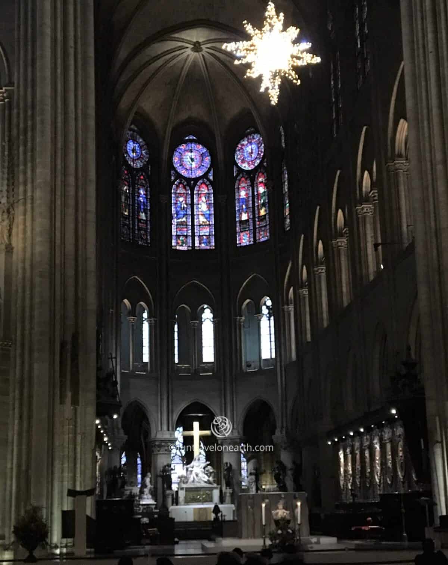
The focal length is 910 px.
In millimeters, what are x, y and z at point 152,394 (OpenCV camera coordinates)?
(-3732, 5825, 47219)

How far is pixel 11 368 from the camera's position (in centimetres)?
1956

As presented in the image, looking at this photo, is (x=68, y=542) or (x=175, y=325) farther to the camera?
(x=175, y=325)

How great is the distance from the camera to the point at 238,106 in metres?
50.1

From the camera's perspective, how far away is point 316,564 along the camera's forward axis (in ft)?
39.8

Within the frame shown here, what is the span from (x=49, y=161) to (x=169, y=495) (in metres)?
26.6

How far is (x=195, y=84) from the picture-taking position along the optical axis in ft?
161

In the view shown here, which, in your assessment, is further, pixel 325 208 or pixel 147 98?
pixel 147 98

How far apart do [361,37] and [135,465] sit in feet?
85.0

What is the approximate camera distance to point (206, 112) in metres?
50.5

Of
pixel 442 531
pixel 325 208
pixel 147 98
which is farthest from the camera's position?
pixel 147 98

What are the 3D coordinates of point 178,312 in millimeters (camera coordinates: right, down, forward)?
(-2497, 1661, 49656)

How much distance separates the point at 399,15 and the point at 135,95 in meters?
22.1

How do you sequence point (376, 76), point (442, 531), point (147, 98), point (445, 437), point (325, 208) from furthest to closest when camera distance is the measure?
point (147, 98) → point (325, 208) → point (376, 76) → point (445, 437) → point (442, 531)

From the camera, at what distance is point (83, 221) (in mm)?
20969

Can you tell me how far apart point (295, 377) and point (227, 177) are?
1299 cm

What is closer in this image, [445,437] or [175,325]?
[445,437]

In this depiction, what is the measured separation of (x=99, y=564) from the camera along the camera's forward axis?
15.0 m

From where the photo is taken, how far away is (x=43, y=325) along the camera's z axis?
1934 centimetres

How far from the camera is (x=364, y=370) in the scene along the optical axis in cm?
3088

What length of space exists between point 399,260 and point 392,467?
6.47 meters

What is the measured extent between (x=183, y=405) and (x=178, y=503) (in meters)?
6.83

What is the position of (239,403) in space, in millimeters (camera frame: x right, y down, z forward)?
(792, 6349, 47656)
